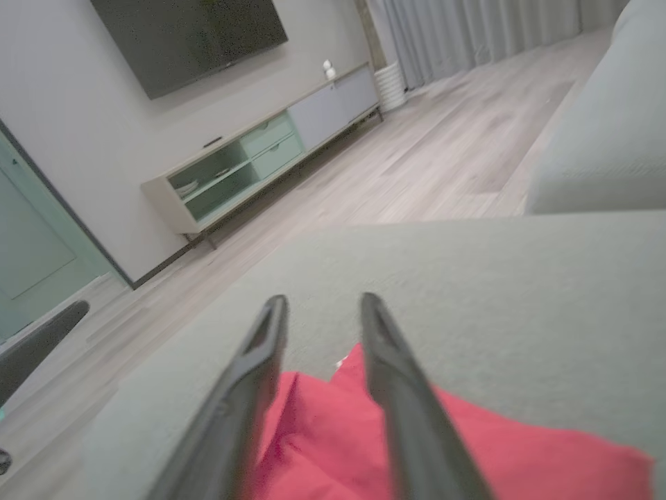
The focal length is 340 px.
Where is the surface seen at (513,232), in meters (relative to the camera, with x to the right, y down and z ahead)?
(0.189, -0.018, 0.369)

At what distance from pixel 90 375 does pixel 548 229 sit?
1748 mm

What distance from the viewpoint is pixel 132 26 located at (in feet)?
6.316

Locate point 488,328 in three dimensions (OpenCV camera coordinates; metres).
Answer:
(0.119, 0.060, 0.261)

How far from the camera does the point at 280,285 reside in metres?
0.488

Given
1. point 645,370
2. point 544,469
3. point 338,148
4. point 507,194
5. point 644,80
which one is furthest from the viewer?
point 338,148

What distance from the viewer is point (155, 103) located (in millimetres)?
2092

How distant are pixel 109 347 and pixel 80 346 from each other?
352mm

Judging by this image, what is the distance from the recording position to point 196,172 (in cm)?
210.9

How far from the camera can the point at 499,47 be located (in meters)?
3.323

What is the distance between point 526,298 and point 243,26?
278.8 cm

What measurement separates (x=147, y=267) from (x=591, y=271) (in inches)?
90.72

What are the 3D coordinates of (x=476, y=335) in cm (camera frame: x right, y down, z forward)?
(10.9, 6.5, 26.0)

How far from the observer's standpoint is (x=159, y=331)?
146.0 centimetres

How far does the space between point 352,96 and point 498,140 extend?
5.108 ft

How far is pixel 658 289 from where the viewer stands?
9.12 inches

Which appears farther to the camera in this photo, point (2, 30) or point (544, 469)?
point (2, 30)

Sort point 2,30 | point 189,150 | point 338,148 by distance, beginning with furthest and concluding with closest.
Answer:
point 338,148 > point 189,150 > point 2,30

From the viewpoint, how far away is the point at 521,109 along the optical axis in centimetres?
188.1

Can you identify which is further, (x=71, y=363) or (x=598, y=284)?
(x=71, y=363)

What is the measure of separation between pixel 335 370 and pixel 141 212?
7.061 feet

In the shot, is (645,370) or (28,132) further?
(28,132)

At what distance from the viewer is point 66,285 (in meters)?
2.390
